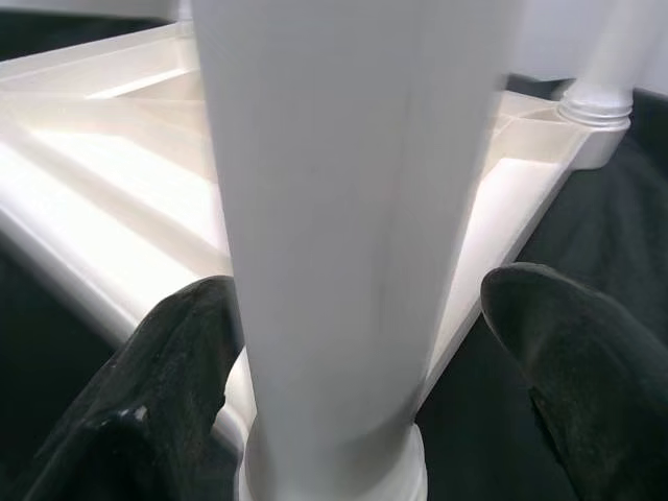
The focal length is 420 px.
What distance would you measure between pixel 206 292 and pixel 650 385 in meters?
0.070

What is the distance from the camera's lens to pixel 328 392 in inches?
3.09

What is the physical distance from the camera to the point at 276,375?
0.081m

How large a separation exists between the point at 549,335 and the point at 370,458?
1.75 inches

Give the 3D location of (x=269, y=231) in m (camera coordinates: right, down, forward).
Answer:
(-0.010, -0.002, 0.066)

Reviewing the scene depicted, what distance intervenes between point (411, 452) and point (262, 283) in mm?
59

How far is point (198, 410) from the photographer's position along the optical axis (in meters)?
0.070

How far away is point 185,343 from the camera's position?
6.7 centimetres

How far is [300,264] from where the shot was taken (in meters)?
0.067

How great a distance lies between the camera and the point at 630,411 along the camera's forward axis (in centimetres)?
6.0

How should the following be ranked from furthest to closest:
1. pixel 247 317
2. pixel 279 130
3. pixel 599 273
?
pixel 599 273
pixel 247 317
pixel 279 130

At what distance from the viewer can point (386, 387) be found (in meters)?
0.083

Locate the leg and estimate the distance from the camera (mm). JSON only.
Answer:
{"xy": [334, 209], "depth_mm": 60}

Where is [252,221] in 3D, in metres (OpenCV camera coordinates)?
(-0.013, -0.004, 0.067)

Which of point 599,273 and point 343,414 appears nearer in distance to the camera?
point 343,414

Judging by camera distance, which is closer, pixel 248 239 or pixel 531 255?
pixel 248 239

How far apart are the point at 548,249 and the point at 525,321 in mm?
168

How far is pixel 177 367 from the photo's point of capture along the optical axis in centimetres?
6.4
